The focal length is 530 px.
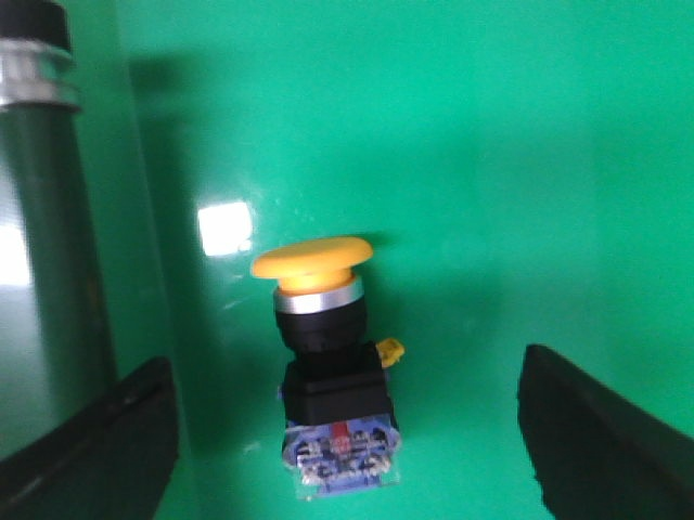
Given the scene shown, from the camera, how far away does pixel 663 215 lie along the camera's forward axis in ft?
0.681

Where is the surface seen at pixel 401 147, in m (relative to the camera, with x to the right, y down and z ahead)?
(0.022, -0.037, 0.200)

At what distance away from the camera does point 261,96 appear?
197 mm

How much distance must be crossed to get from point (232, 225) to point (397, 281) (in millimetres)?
65

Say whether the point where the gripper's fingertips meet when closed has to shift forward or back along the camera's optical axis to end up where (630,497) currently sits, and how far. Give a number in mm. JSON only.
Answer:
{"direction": "back", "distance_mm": 39}

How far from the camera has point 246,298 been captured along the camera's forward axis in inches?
7.79

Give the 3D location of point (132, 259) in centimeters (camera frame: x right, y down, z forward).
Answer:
(-6.8, 0.4, 17.3)

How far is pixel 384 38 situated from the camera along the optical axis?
0.661 feet

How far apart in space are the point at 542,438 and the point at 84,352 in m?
0.107

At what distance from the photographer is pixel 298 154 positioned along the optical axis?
198mm

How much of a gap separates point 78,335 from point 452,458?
0.473ft

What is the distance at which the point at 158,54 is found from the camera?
0.627 feet

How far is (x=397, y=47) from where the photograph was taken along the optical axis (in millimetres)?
201

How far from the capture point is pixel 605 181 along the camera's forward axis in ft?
0.674

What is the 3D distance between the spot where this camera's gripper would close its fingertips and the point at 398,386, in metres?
0.092

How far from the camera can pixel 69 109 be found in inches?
5.34

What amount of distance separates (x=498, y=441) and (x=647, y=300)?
0.262ft

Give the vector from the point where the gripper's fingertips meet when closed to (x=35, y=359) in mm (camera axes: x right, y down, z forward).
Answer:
(-76, -5, 12)

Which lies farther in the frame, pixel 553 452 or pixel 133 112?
pixel 133 112

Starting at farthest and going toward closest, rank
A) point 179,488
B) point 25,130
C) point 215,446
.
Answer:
point 215,446, point 179,488, point 25,130

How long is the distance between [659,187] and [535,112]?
0.057 meters

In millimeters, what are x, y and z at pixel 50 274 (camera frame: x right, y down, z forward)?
(-70, 6, 129)

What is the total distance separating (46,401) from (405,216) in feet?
0.421

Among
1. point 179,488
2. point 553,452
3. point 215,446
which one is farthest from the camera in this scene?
point 215,446

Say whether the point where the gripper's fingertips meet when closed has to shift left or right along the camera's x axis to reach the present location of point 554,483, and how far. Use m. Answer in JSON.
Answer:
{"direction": "right", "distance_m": 0.037}

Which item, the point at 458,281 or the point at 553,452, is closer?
the point at 553,452

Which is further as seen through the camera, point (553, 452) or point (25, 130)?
point (25, 130)
